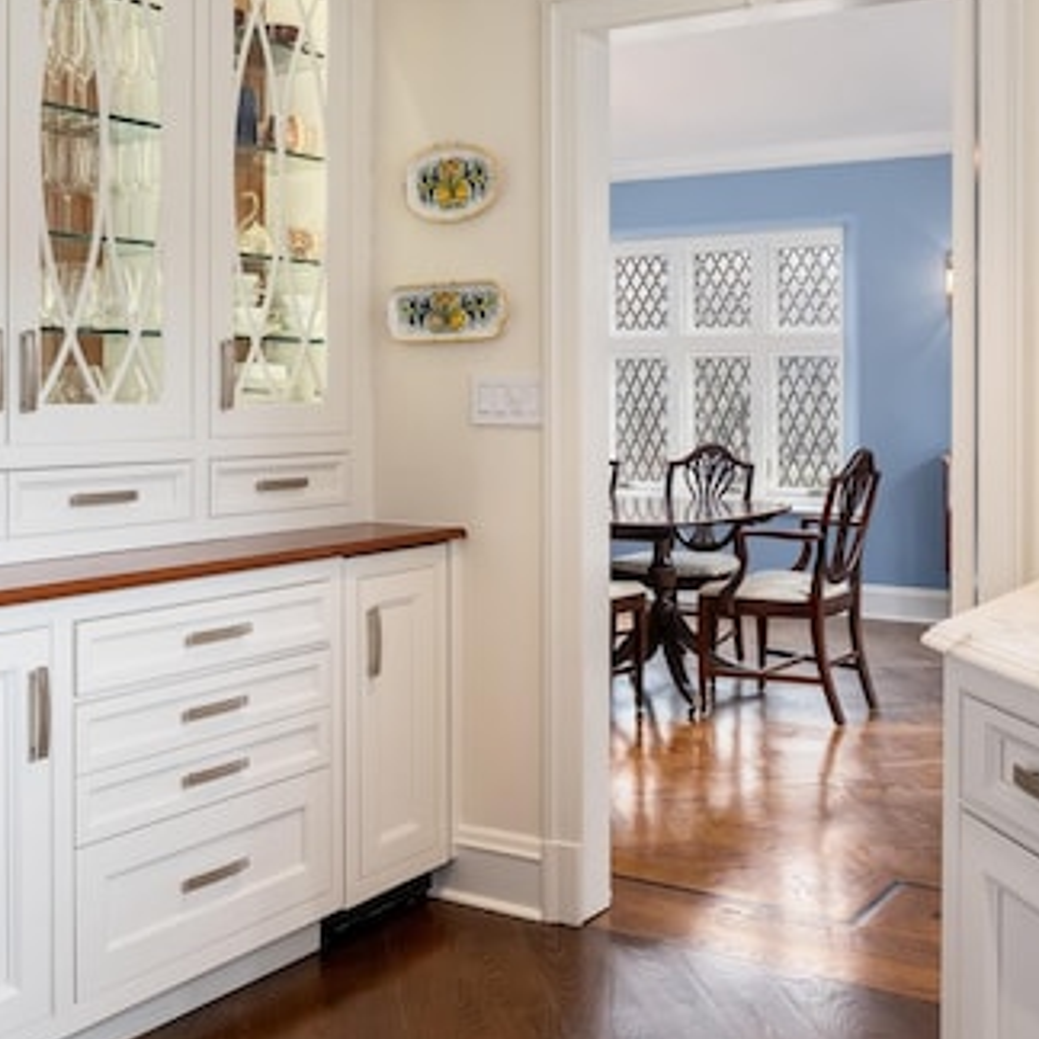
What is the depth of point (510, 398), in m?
3.04
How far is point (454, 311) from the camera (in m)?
3.11
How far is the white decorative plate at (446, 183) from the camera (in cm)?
310.9
